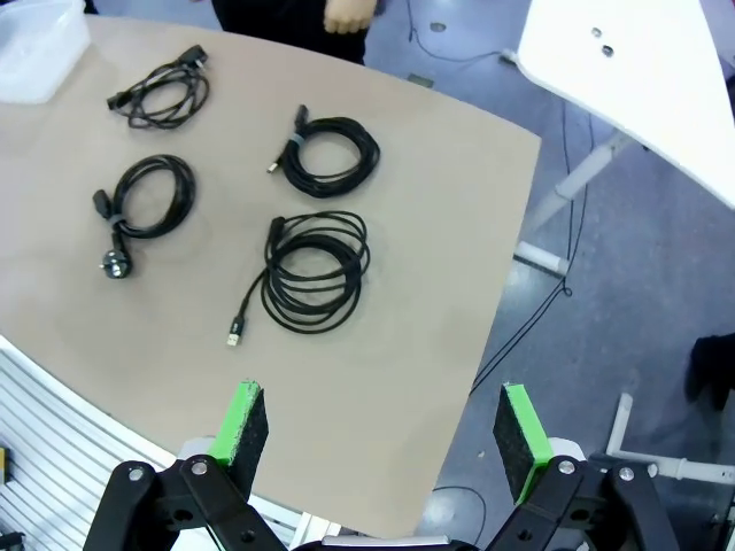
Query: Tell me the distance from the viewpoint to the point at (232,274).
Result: 48.9 cm
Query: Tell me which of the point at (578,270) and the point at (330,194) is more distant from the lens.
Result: The point at (578,270)
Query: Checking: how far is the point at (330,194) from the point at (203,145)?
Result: 20.3 cm
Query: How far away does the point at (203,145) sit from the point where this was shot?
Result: 53.1 cm
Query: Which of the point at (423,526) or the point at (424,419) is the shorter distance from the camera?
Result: The point at (424,419)
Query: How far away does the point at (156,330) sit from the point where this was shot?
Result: 46.5 cm
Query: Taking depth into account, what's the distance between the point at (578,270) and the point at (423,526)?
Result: 112.5 cm
